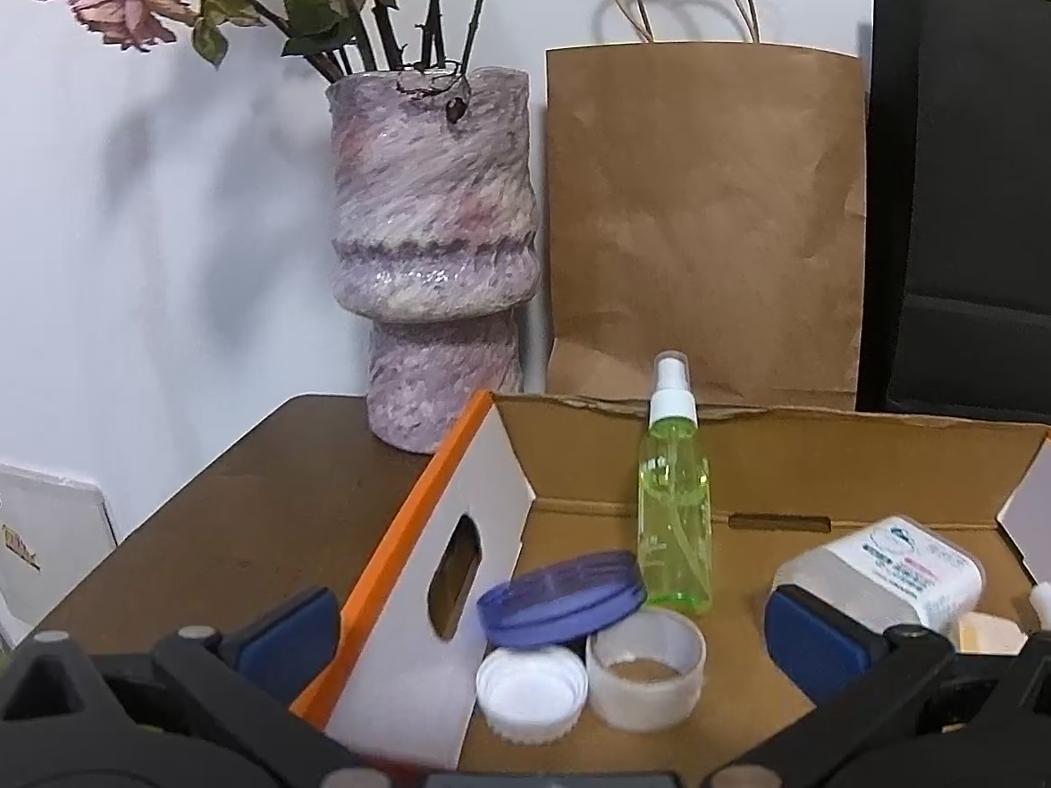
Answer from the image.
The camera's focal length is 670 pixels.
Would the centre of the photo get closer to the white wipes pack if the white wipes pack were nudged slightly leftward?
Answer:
yes
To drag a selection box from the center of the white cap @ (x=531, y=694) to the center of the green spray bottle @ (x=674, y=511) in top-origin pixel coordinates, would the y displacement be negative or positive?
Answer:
negative
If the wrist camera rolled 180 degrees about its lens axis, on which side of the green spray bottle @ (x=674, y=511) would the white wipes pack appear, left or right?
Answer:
left
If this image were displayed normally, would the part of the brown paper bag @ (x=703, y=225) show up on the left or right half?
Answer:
right
